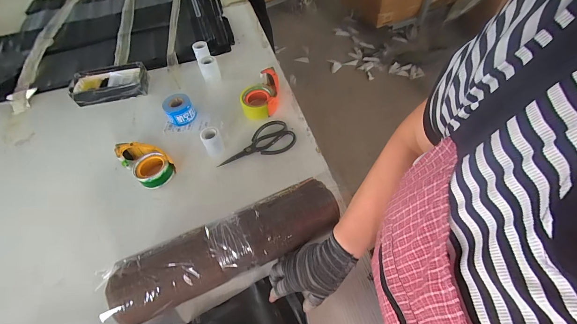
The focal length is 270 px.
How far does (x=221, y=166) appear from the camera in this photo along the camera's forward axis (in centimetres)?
68.8

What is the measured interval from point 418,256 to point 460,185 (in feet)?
0.258

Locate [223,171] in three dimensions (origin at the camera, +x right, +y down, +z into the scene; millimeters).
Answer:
(-163, 23, 681)

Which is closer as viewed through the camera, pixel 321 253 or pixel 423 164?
pixel 423 164

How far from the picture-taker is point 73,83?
2.957 ft

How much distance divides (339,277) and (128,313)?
0.340 m

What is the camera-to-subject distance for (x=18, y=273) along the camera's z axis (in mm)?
596

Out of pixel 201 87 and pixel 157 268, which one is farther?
pixel 201 87

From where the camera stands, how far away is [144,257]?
45.1 centimetres

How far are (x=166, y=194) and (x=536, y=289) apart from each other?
649 millimetres

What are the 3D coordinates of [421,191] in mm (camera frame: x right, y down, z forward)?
(130, 29, 267)

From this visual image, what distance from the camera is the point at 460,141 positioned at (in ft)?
0.781

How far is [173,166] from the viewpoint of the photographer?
2.211 feet

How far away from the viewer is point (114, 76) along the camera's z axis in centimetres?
91.6

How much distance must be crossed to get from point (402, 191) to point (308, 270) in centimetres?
21.5

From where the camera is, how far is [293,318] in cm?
49.1

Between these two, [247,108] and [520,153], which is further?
[247,108]

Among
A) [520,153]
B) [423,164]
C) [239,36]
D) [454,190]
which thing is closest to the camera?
[520,153]

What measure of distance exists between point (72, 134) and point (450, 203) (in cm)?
98.8

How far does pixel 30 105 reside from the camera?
2.958 ft

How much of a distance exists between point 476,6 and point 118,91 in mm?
2624

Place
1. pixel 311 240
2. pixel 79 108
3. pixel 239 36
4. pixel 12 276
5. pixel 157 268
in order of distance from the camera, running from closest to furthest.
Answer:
pixel 157 268
pixel 311 240
pixel 12 276
pixel 79 108
pixel 239 36

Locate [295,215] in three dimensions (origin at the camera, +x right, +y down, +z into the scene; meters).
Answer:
(0.013, 0.096, 0.495)
